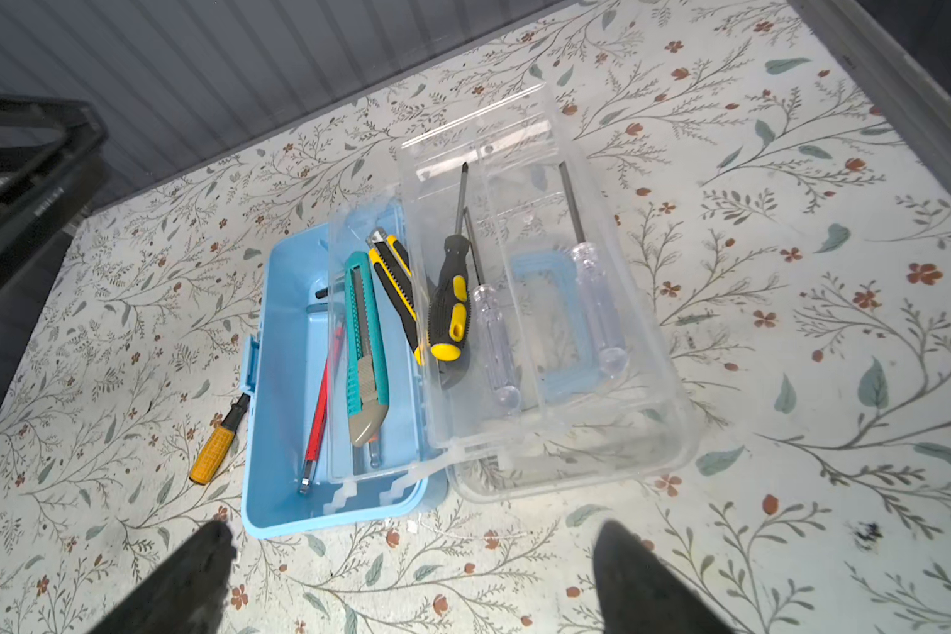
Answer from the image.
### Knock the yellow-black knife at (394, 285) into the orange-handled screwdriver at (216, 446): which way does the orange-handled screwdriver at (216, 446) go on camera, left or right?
left

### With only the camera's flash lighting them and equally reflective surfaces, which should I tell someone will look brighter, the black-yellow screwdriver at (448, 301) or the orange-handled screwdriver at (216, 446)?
the black-yellow screwdriver

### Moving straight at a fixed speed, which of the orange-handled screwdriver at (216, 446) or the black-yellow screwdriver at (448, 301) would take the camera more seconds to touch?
the orange-handled screwdriver

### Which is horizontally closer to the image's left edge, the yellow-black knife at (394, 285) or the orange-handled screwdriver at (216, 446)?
the orange-handled screwdriver

